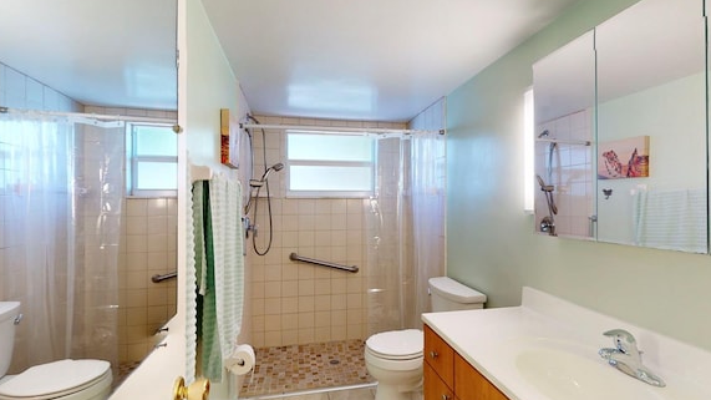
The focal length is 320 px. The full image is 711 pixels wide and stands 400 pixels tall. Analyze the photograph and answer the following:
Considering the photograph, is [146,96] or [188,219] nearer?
[146,96]

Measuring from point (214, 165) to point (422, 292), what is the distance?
1.82 metres

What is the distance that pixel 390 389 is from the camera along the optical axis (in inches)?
79.3

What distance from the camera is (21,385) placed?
435mm

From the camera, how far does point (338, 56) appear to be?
1.83 metres

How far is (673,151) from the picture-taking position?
0.98 m

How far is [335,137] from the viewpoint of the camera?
10.5 ft

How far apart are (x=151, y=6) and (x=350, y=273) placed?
8.82 ft

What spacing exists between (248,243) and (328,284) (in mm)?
864

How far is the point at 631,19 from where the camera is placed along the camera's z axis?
107 cm

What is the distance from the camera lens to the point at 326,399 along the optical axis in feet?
7.38

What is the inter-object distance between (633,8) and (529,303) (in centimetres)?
127

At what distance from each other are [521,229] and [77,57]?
1.82 meters

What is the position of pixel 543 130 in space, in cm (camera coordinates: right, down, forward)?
(86, -32, 146)

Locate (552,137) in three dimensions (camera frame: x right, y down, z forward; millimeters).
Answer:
(875, -276, 1413)

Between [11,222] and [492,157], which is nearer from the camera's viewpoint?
[11,222]

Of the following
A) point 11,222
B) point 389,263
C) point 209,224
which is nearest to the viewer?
point 11,222

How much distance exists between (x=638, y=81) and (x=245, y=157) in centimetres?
244

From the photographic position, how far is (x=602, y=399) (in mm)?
1045

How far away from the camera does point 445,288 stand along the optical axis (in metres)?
2.17

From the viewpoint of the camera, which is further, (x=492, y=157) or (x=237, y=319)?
(x=492, y=157)

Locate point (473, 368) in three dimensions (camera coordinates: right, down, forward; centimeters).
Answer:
(43, 60, 114)

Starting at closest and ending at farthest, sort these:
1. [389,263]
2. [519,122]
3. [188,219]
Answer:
[188,219] → [519,122] → [389,263]
